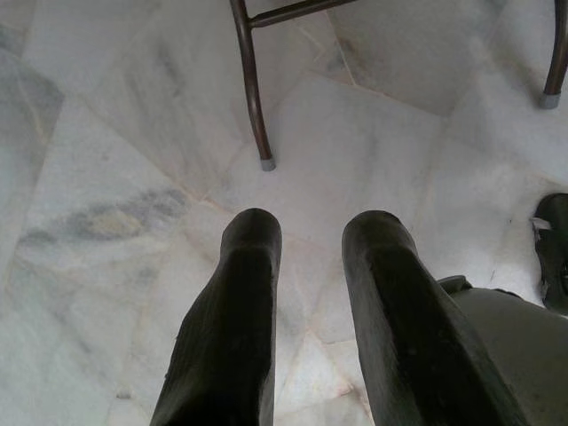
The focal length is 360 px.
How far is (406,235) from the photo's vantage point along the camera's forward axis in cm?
9.1

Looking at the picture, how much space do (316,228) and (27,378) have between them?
0.632 metres

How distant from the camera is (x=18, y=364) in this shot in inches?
27.88

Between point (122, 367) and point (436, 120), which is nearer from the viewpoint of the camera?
point (436, 120)

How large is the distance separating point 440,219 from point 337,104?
0.249 m

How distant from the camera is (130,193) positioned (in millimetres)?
662

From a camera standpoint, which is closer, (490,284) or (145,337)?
(490,284)

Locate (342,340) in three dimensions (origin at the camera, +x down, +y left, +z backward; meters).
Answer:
(0.217, -0.096, -0.608)

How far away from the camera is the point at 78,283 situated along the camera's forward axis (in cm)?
68.3

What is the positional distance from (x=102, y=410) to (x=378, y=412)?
78.3 centimetres

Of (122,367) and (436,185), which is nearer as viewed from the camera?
(436,185)

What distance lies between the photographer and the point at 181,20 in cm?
63.3

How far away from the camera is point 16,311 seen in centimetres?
70.5

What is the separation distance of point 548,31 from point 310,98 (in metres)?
0.369

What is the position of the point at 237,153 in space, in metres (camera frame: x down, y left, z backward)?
(-0.099, 0.081, -0.628)

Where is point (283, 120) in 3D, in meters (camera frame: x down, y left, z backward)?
(-0.152, 0.002, -0.614)

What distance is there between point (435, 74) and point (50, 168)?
703 millimetres

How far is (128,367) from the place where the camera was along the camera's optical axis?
2.209 ft

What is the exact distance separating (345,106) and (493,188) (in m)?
0.264

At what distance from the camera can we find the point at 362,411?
23.84 inches

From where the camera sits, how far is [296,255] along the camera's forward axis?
61.6 cm
